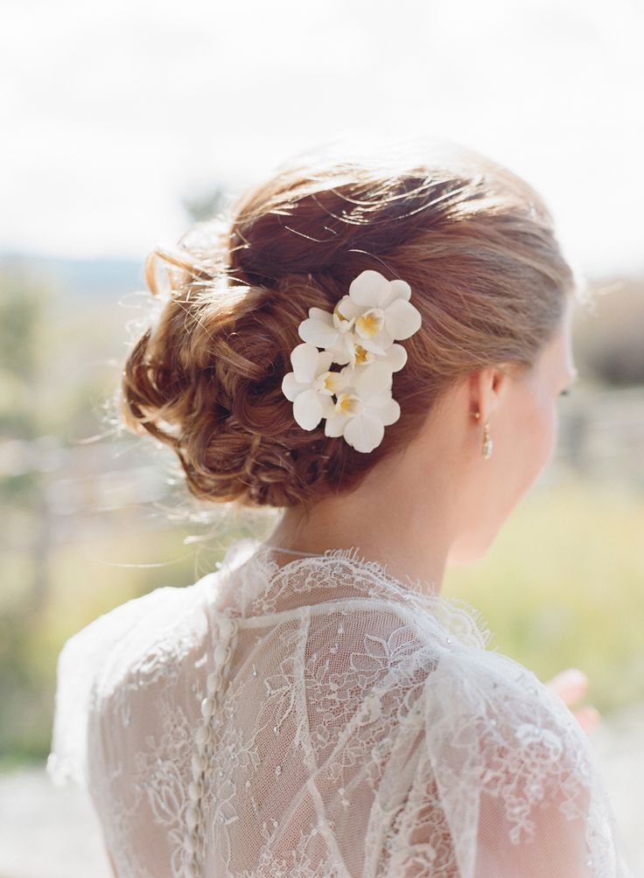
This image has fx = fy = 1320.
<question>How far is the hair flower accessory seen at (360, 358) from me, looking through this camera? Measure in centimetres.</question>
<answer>75.2 cm</answer>
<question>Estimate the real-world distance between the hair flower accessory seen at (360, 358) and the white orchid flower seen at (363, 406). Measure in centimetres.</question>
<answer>2.7 cm</answer>
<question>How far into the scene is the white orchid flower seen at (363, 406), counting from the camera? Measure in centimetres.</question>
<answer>75.0 cm</answer>
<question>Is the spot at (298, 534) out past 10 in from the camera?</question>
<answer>yes</answer>
